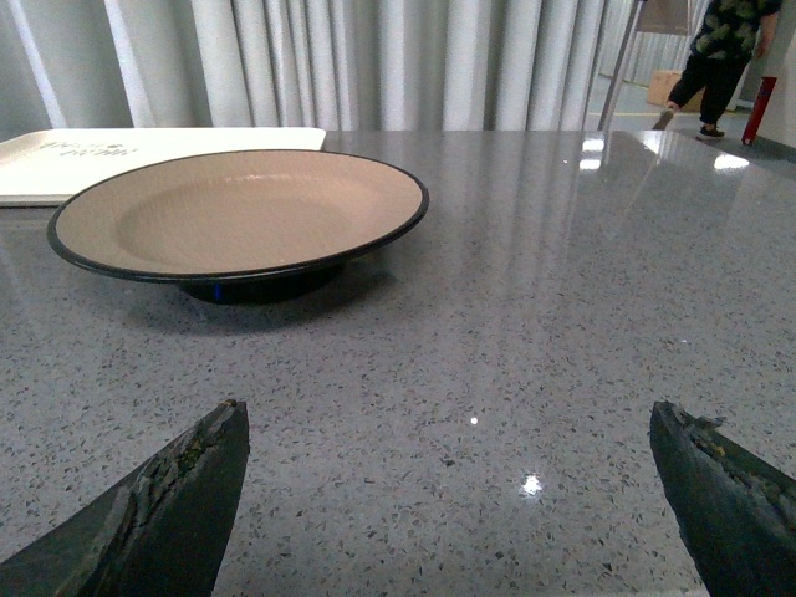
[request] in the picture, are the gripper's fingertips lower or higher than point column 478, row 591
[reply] higher
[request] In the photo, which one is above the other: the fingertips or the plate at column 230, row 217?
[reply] the plate at column 230, row 217
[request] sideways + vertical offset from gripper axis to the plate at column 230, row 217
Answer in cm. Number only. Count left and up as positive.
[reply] 13.3, -5.7
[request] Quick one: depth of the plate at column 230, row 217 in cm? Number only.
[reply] 36.4
